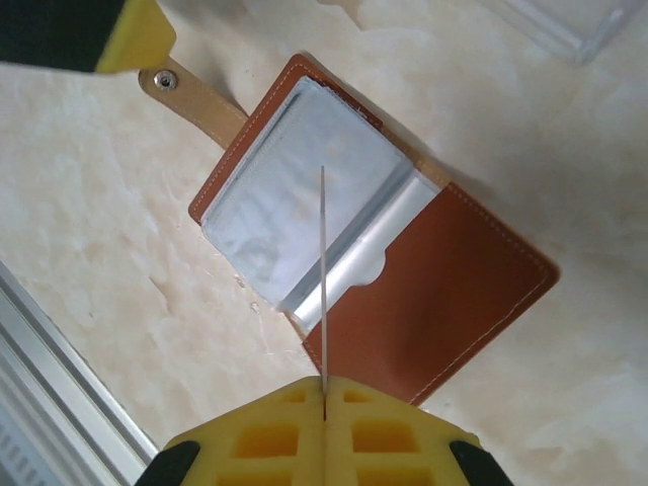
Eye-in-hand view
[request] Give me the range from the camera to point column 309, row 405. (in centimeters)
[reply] 7.6 centimeters
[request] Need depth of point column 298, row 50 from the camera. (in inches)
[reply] 7.8 inches
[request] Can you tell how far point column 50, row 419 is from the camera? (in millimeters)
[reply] 279 millimeters
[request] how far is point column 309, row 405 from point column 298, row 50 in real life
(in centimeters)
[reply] 17.8 centimeters
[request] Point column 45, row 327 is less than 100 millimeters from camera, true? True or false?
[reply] False
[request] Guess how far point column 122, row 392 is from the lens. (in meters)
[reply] 0.258 meters
